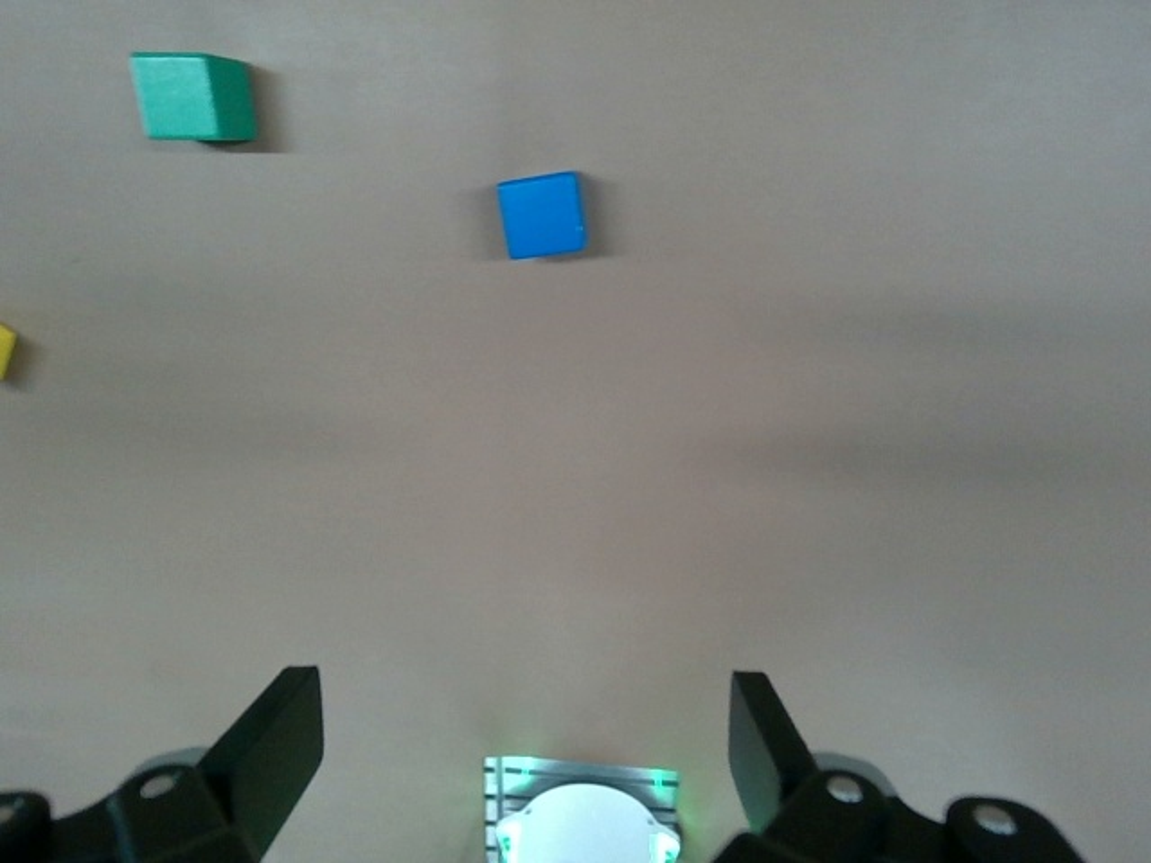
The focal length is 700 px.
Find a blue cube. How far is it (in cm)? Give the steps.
Location: (542, 207)
Opposite edges: (536, 176), (548, 254)
Size in the image = √((548 − 536)² + (254 − 176)²) = 79 px
Actual size ≈ 5.0 cm
Distance = focal length × actual size ÷ size in the image = 700 × 5.0 ÷ 79 = 44.3 cm
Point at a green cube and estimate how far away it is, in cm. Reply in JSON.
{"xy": [193, 97], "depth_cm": 43.5}
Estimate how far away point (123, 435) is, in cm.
58.6
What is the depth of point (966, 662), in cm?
61.6
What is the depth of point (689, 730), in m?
0.667
